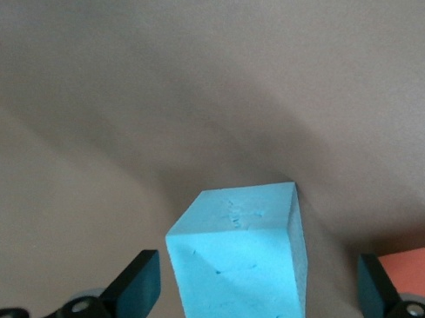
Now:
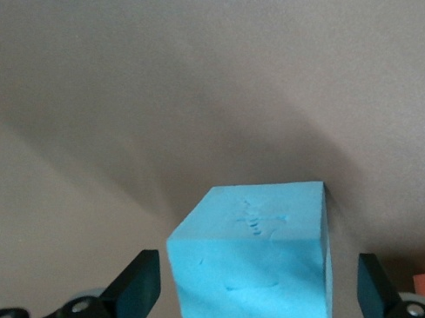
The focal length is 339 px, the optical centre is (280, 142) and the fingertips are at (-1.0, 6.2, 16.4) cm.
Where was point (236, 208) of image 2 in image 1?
[221, 208]
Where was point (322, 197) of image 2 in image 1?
[293, 195]
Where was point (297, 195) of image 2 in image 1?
[272, 194]
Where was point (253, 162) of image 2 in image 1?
[235, 168]
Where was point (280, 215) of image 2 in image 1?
[257, 211]
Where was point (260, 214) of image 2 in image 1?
[241, 211]
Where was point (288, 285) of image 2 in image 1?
[264, 266]
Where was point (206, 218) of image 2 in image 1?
[197, 216]
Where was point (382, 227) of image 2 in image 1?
[347, 217]
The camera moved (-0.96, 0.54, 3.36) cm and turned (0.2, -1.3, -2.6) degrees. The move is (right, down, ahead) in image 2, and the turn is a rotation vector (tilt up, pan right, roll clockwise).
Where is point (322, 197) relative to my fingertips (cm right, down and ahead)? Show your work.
Same point in image 1: (293, 195)
Lens distortion: small
Corrected for the turn = (293, 195) rotated by (-0.2, 1.3, 2.6) degrees = (298, 197)
Shift in x = 298 - 322 = -24 px
Pixels from centre = 298 - 280 = 18 px
Depth = (focal length × move right - pixels from centre × move ahead) / shift = (339 × (-0.96) - 18 × 3.36) / (-24) = (-325.44 - 60.48) / (-24) = -385.92 / (-24) = 16.1 cm
Right of the camera = (x - centre x) × depth / focal length = (322 - 280) × 16.1 / 339 = 2.0 cm
Down from the camera = (y - centre y) × depth / focal length = (197 - 142) × 16.1 / 339 = 2.6 cm
From the fingertips = (right, down, depth) - fingertips = (2.0, 2.6, 16.1) - (-1.0, 6.2, 16.4) = (3.0, -3.6, -0.3) cm
If I closed now, would that point be between the fingertips? no
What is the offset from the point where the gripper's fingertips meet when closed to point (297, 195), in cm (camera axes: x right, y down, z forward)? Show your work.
Same point in image 1: (272, 194)
Lens distortion: small
Corrected for the turn = (272, 194) rotated by (-0.2, 1.3, 2.6) degrees = (277, 195)
Shift in x = 277 - 297 = -20 px
Pixels from centre = 277 - 280 = -3 px
Depth = (focal length × move right - pixels from centre × move ahead) / shift = (339 × (-0.96) - (-3) × 3.36) / (-20) = (-325.44 - (-10.08)) / (-20) = -315.36 / (-20) = 15.8 cm
Right of the camera = (x - centre x) × depth / focal length = (297 - 280) × 15.8 / 339 = 0.8 cm
Down from the camera = (y - centre y) × depth / focal length = (195 - 142) × 15.8 / 339 = 2.5 cm
From the fingertips = (right, down, depth) - fingertips = (0.8, 2.5, 15.8) - (-1.0, 6.2, 16.4) = (1.8, -3.7, -0.6) cm
If I closed now, would that point be between the fingertips? no
